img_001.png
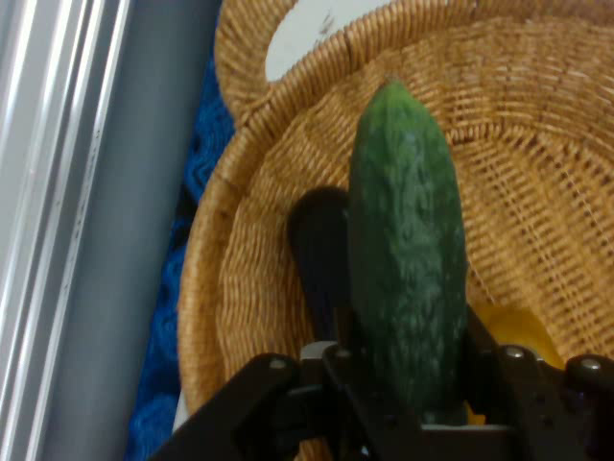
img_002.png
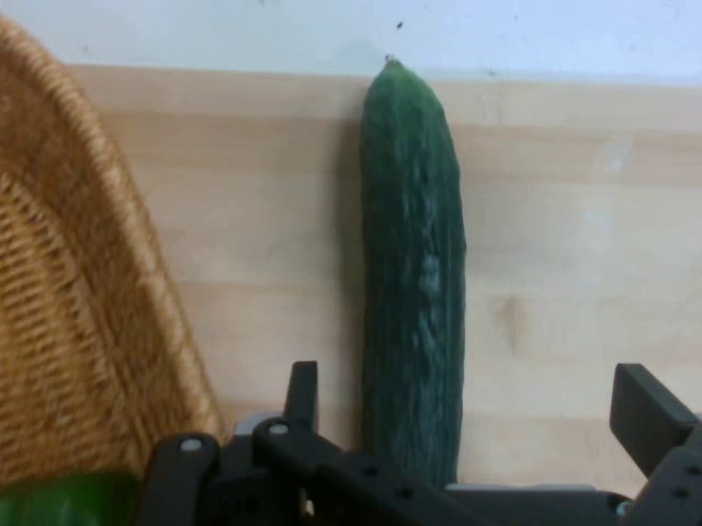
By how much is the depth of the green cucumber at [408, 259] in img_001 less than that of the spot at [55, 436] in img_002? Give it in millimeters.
121mm
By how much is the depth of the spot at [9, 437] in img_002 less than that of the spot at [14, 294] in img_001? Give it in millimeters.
126mm
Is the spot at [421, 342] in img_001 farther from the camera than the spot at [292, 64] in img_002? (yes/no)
No
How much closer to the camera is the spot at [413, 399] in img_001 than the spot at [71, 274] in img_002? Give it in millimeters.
124mm
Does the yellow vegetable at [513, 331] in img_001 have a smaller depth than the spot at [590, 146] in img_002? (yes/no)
Yes
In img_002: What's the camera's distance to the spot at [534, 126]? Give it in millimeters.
303mm
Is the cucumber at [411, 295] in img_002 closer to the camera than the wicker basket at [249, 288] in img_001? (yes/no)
Yes
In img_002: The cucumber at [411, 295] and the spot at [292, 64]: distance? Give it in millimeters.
127mm
